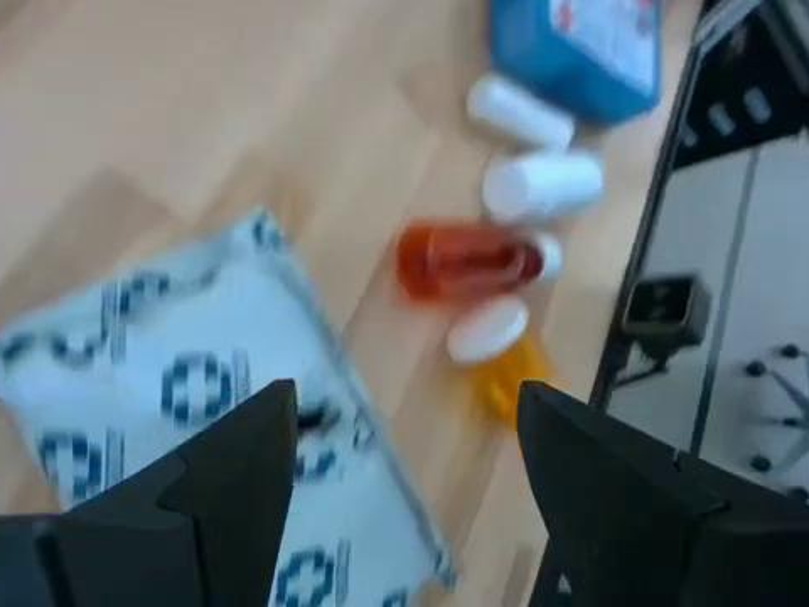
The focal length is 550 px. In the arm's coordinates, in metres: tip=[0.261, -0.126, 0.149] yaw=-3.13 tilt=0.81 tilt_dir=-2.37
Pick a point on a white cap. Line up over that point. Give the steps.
White cap: pixel (487, 329)
Where the gripper would land: (206, 407)
Error right in the picture ≈ 0.162 m
Error up in the picture ≈ 0.042 m
Picture right, in the arm's axes = (cos(yaw), sin(yaw)) = (cos(-3.13), sin(-3.13)) = (-1.000, -0.012)
Picture up, in the arm's axes = (-sin(yaw), cos(yaw)) = (0.012, -1.000)
Move = error right * picture right + error up * picture up = 0.162 * (-1.000, -0.012) + 0.042 * (0.012, -1.000) = (-0.161, -0.044) m
New position = tip + move = (0.261, -0.126) + (-0.161, -0.044) = (0.100, -0.170) m
Length of the move = sqrt((-0.161)^2 + (-0.044)^2) = 0.167 m
Lined up to begin with (within 0.02 m)? 0.167 >= 0.02, so no
